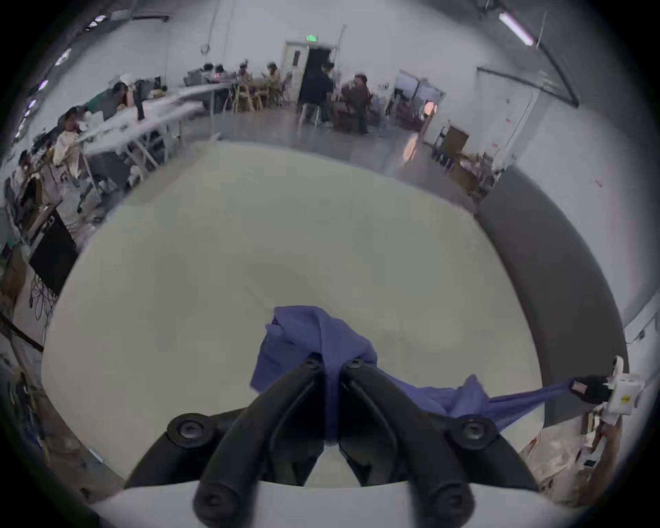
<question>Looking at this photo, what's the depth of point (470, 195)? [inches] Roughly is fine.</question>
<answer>131 in from the camera.</answer>
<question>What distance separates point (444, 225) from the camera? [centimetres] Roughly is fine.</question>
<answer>Roughly 91 cm.</answer>
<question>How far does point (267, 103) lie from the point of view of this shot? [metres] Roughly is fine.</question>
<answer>Looks like 3.64 m.</answer>
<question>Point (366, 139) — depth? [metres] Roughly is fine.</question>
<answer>Around 3.40 m.</answer>
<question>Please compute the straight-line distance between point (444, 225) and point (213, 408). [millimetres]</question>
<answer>Estimated: 1157 mm.</answer>
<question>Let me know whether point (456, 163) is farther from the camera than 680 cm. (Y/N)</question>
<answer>N</answer>
